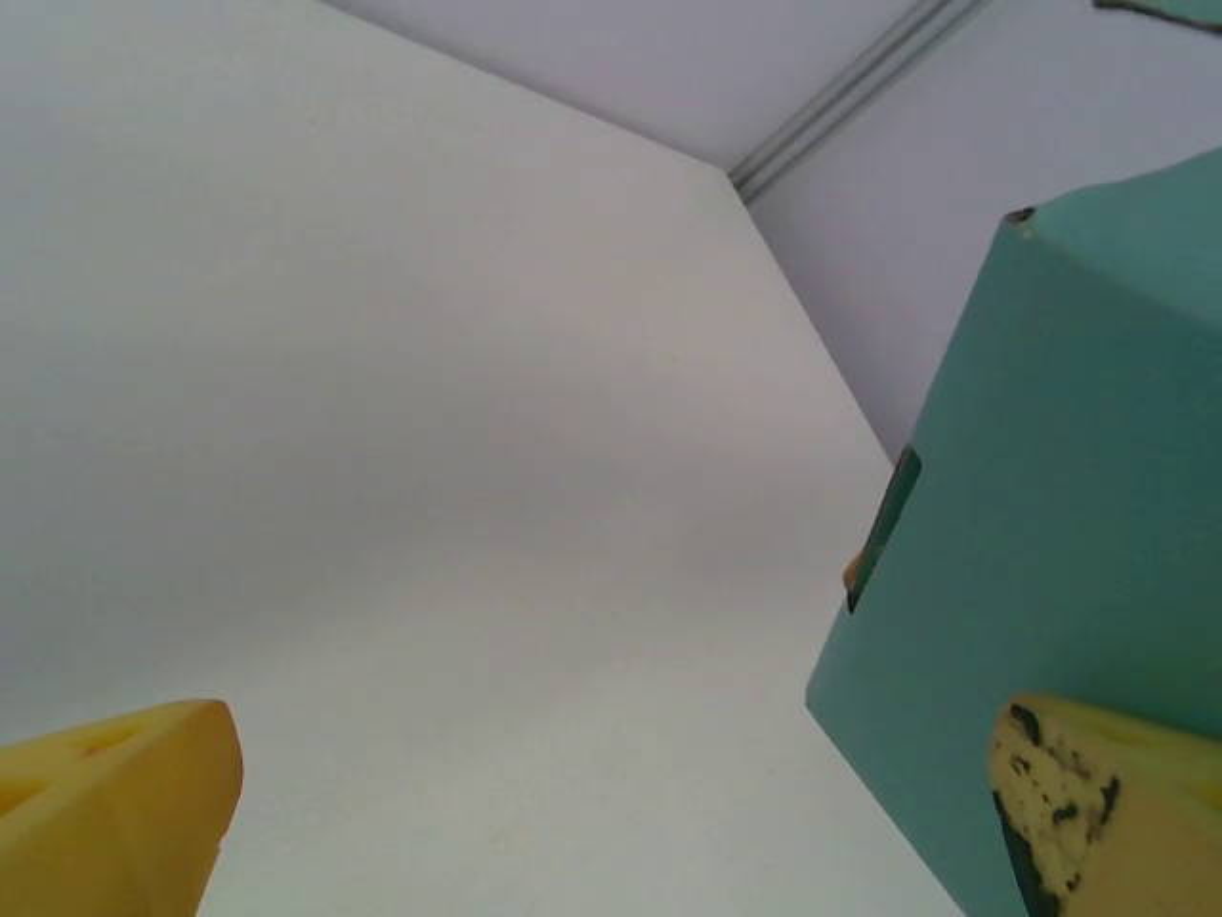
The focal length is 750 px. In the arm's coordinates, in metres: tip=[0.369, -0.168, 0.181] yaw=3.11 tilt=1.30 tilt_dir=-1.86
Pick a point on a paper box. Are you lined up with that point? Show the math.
Paper box: at (1068, 478)
Spot straight below the gripper: below the image
Gap right in the image: about 0.021 m
Gap up in the image: about 0.020 m
Image right, in the arm's axes = (cos(yaw), sin(yaw)) = (cos(3.11), sin(3.11)) = (-1.000, 0.032)
Image up, in the arm's axes = (-sin(yaw), cos(yaw)) = (-0.032, -1.000)
Move = gap right * image right + gap up * image up = 0.021 * (-1.000, 0.032) + 0.020 * (-0.032, -1.000) = (-0.022, -0.019) m
Goal = tip + move = (0.369, -0.168) + (-0.022, -0.019) = (0.347, -0.187) m
Length of the move = sqrt((-0.022)^2 + (-0.019)^2) = 0.029 m
Lined up (within 0.02 m)? 0.029 >= 0.02, so no
